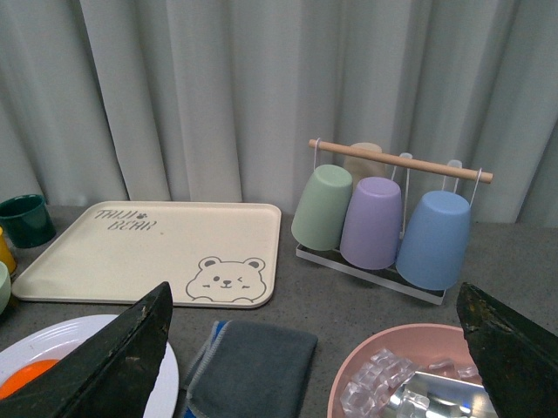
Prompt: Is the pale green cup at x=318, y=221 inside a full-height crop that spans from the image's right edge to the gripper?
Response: yes

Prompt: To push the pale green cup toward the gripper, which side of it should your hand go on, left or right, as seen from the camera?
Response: right

